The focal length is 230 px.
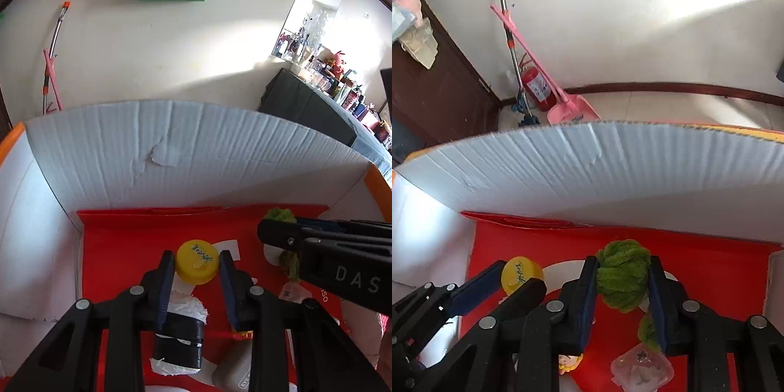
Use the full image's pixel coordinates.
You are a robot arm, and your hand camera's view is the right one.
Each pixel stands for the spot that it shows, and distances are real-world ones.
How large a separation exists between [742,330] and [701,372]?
1.16 inches

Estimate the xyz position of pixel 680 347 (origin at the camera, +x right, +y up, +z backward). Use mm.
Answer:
(29, -50, -57)

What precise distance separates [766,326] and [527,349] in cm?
8.1

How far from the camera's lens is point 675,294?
80mm

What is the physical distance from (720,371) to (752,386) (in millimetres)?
17

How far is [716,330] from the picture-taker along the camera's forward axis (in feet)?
0.176

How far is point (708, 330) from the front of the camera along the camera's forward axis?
54 mm

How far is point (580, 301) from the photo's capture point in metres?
0.081

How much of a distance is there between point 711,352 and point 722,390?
0.046 feet

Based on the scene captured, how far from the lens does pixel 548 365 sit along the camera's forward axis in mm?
48

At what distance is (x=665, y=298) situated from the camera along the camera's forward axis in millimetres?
79

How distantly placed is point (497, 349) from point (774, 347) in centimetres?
9.4

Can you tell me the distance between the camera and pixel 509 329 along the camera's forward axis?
2.67 inches

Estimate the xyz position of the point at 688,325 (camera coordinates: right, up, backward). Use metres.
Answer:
(0.034, -0.045, -0.063)

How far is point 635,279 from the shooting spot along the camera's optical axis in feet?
0.343

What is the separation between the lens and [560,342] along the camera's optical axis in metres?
0.061

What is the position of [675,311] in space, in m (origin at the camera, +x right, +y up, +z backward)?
(0.031, -0.043, -0.071)
